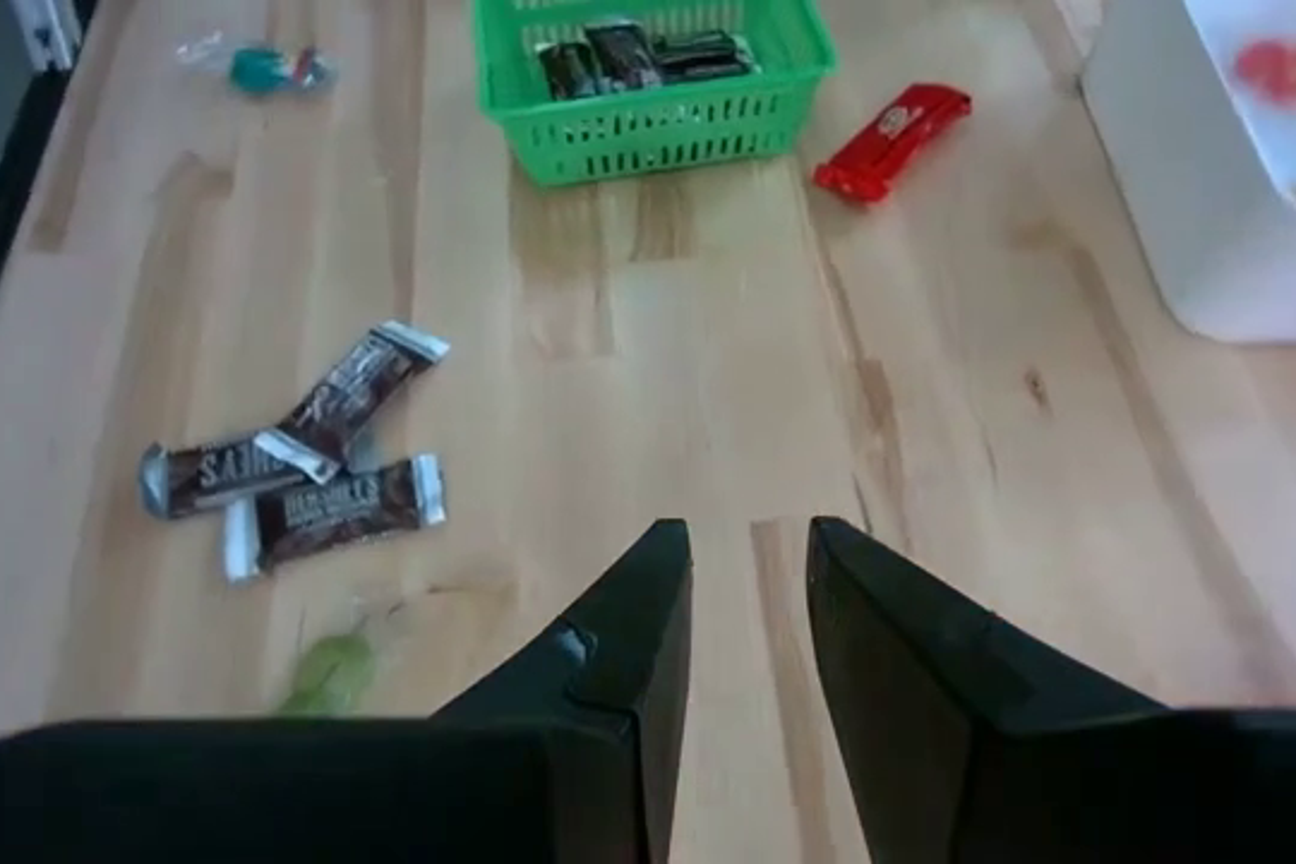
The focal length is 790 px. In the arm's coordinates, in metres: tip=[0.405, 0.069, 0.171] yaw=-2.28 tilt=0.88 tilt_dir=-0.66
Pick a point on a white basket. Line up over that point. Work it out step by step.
White basket: pixel (1280, 272)
Spot straight below the gripper: (750, 739)
Offset right in the image ≈ 0.201 m
Offset up in the image ≈ 0.153 m
Image right, in the arm's axes = (cos(yaw), sin(yaw)) = (cos(-2.28), sin(-2.28)) = (-0.651, -0.759)
Image up, in the arm's axes = (-sin(yaw), cos(yaw)) = (0.759, -0.651)
Move = offset right * image right + offset up * image up = 0.201 * (-0.651, -0.759) + 0.153 * (0.759, -0.651) = (-0.015, -0.252) m
New position = tip + move = (0.405, 0.069) + (-0.015, -0.252) = (0.390, -0.183) m
Distance to move = sqrt((-0.015)^2 + (-0.252)^2) = 0.252 m
Lined up before moving (within 0.02 m)? 0.252 >= 0.02, so no
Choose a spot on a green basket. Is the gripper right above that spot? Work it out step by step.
Green basket: pixel (687, 123)
Spot straight below the gripper: (750, 739)
Offset right in the image ≈ -0.019 m
Offset up in the image ≈ 0.248 m
Image right, in the arm's axes = (cos(yaw), sin(yaw)) = (cos(-2.28), sin(-2.28)) = (-0.651, -0.759)
Image up, in the arm's axes = (-sin(yaw), cos(yaw)) = (0.759, -0.651)
Move = offset right * image right + offset up * image up = -0.019 * (-0.651, -0.759) + 0.248 * (0.759, -0.651) = (0.201, -0.147) m
New position = tip + move = (0.405, 0.069) + (0.201, -0.147) = (0.606, -0.078) m
Distance to move = sqrt(0.201^2 + (-0.147)^2) = 0.249 m
Lined up (within 0.02 m)? 0.249 >= 0.02, so no
